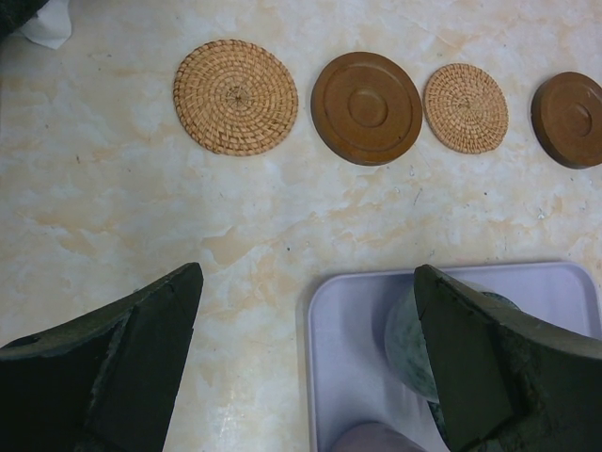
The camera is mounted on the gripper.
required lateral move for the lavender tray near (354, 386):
right
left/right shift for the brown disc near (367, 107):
right: 5.4 cm
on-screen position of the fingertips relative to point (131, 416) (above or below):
above
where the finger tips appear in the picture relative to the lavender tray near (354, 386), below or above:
above
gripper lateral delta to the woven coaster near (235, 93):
left: 6.4 cm
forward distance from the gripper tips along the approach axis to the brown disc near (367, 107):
22.6 cm
